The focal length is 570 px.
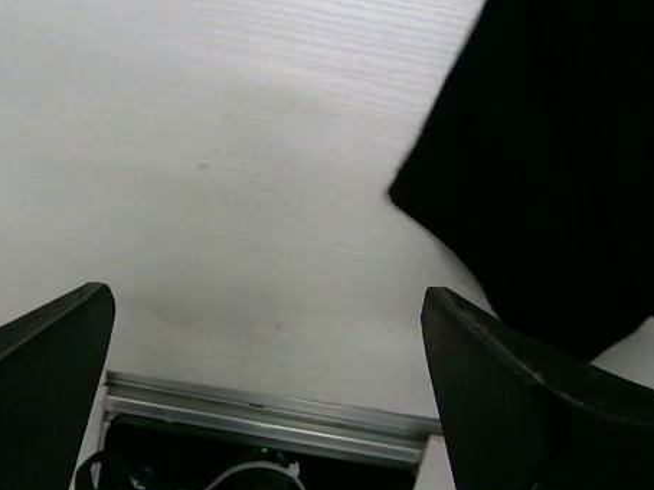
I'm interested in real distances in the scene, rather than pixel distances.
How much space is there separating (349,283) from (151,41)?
0.577ft

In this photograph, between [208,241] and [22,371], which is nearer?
[22,371]

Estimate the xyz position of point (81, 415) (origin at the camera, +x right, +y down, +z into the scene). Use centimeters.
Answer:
(-5.7, 4.0, 12.8)

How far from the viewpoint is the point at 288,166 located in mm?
320

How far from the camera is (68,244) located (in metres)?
0.32

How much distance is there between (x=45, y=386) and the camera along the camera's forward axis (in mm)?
108

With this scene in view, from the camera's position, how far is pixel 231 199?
1.051 feet

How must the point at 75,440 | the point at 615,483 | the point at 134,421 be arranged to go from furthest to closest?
the point at 134,421 > the point at 75,440 > the point at 615,483

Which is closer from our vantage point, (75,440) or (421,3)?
(75,440)

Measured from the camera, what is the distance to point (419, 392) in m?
0.36

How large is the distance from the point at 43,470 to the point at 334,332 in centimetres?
24.7

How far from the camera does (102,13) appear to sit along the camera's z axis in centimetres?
28.9

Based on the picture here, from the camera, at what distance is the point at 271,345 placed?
345 millimetres

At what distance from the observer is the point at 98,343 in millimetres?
139

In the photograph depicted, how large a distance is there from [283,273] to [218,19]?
146mm

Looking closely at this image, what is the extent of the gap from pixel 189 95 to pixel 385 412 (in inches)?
8.96

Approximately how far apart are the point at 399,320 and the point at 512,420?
0.26m

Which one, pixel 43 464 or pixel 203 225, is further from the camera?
pixel 203 225

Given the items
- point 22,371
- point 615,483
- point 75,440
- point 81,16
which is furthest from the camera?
point 81,16

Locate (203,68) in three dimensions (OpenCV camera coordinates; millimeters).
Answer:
(-67, -96, 302)

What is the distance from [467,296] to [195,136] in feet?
0.61

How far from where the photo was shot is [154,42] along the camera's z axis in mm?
295

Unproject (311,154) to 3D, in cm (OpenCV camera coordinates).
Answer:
(-0.9, -5.1, 31.9)
